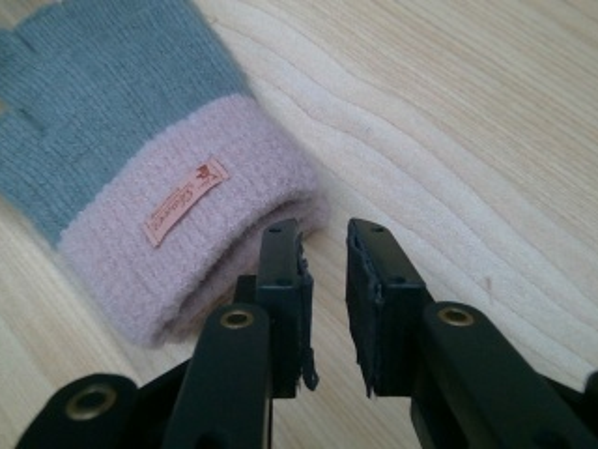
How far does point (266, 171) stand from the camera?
0.144 metres

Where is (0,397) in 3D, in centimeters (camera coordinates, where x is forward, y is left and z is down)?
(14.4, 10.9, 6.3)

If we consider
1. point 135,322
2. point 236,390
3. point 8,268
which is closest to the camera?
point 236,390

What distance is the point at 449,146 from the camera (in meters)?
0.167

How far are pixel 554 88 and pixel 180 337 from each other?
0.592 ft

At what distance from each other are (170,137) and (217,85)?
0.112 ft

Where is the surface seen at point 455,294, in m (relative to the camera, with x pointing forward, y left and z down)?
(0.150, -0.057, 0.026)

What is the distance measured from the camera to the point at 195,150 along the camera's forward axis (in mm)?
148

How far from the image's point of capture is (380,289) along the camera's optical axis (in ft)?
0.254

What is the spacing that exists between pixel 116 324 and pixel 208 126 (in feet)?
0.256

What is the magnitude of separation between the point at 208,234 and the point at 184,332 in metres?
0.035

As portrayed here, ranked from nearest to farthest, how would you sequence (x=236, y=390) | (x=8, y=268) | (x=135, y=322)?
(x=236, y=390)
(x=135, y=322)
(x=8, y=268)

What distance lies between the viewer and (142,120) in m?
0.163

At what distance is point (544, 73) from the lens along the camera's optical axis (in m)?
0.175

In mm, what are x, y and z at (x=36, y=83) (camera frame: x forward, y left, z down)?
(173, 115, -62)

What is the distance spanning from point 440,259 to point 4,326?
16.8cm

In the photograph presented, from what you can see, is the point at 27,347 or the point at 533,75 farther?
the point at 533,75

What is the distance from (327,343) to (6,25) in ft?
0.698

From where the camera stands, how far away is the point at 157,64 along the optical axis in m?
0.173

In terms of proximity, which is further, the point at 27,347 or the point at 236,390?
the point at 27,347

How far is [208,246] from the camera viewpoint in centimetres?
13.8

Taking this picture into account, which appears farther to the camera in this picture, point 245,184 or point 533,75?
point 533,75

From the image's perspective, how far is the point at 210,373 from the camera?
0.189ft
